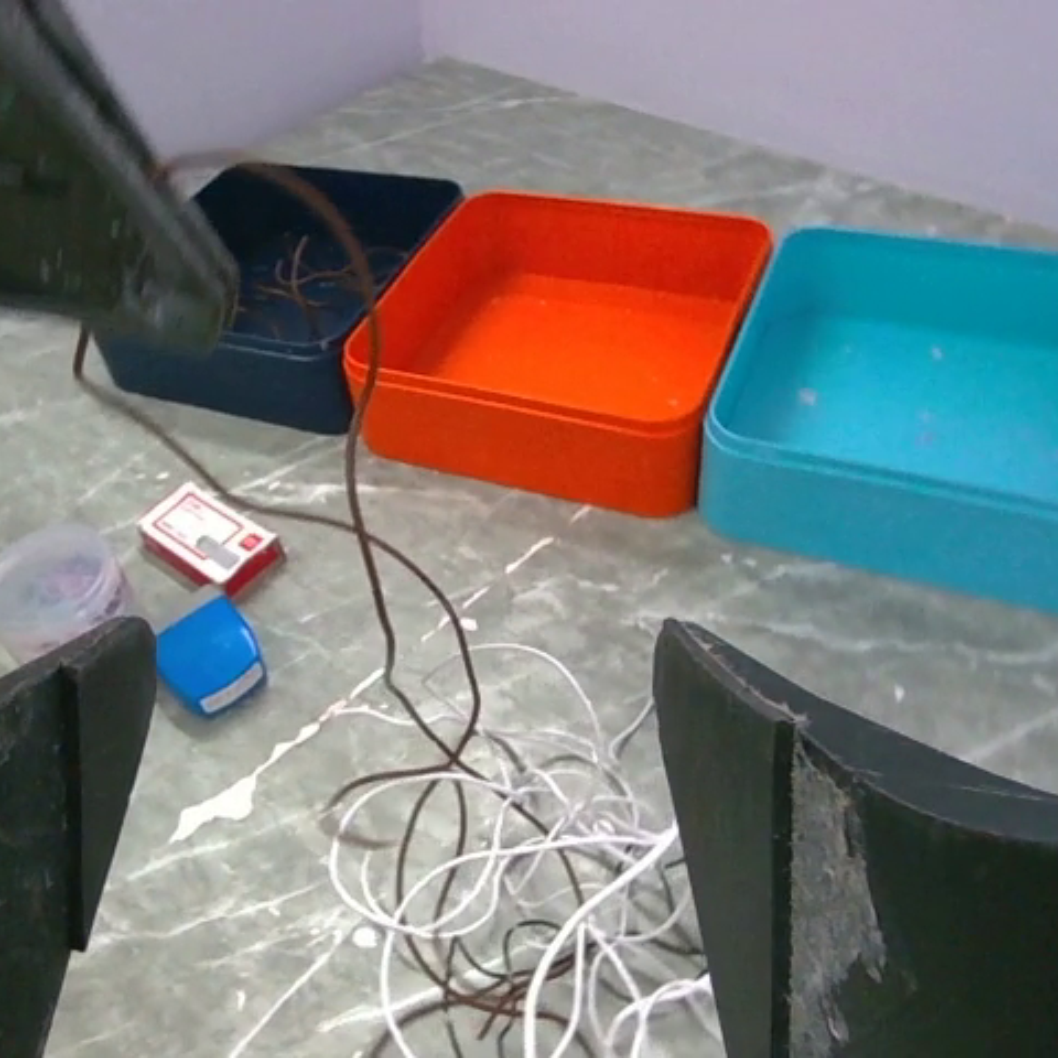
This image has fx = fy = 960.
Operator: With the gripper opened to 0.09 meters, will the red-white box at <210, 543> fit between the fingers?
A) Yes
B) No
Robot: A
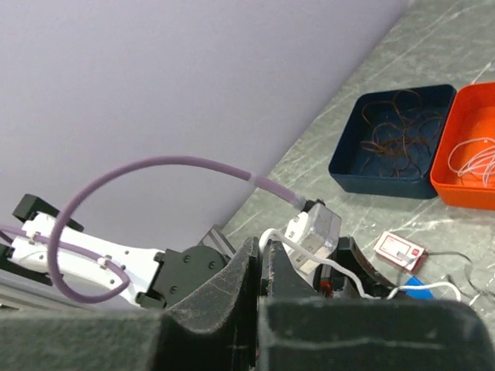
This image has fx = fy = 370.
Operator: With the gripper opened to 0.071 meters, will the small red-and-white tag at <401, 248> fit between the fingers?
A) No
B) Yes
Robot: B
